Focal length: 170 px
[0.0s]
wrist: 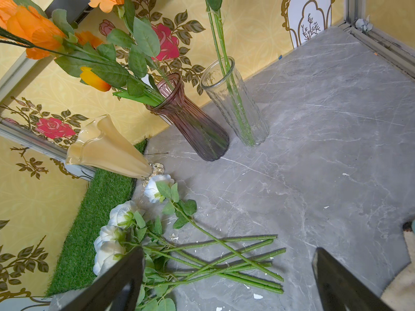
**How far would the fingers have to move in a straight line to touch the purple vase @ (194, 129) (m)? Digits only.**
0.349

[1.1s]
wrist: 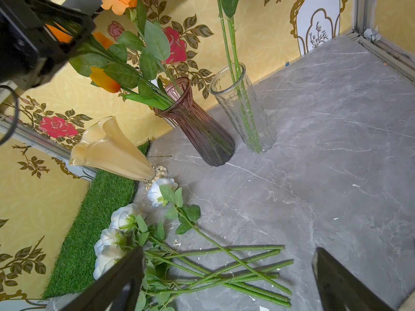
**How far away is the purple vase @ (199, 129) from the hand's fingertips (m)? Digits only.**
0.331

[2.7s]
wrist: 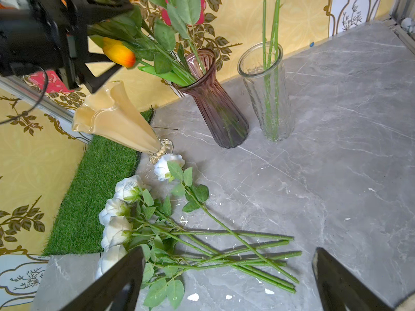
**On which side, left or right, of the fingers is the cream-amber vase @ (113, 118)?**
left

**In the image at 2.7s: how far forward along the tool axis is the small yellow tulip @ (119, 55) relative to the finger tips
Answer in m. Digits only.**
0.219

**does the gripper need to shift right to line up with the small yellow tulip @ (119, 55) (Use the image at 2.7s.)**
No

